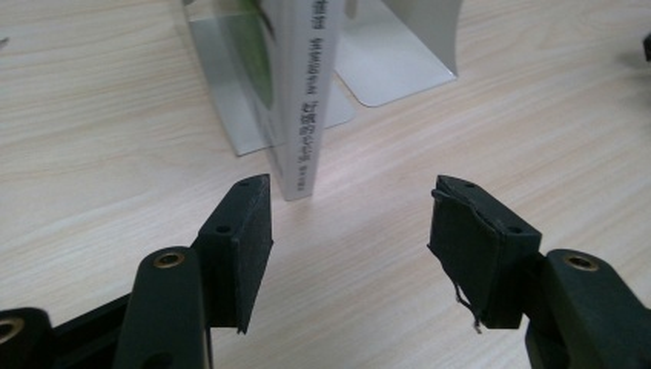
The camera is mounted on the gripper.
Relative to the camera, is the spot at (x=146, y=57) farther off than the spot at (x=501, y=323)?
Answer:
yes
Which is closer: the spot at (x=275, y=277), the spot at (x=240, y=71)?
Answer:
the spot at (x=275, y=277)
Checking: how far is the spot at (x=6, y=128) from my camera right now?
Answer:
about 19.1 centimeters
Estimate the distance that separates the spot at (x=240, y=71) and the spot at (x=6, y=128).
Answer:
about 13.7 centimeters
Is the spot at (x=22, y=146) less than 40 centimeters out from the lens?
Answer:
yes
